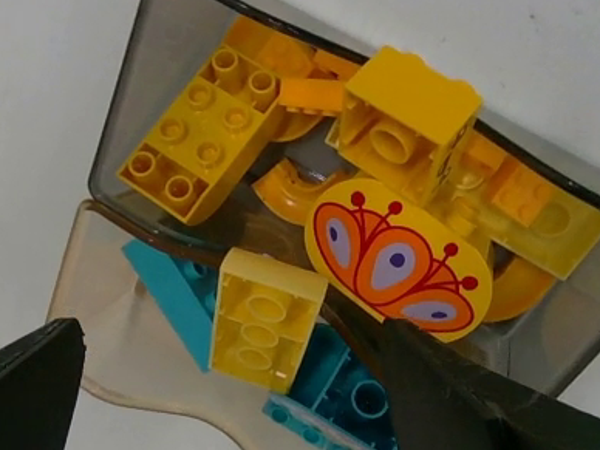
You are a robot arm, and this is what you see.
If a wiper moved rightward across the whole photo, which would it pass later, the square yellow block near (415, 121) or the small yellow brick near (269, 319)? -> the square yellow block
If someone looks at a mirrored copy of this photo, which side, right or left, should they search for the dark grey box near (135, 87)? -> right
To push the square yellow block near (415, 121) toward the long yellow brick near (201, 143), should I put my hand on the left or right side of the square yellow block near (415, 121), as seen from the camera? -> right
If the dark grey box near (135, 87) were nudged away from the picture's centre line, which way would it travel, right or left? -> left
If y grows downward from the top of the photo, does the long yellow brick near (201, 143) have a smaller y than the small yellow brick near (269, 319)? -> yes
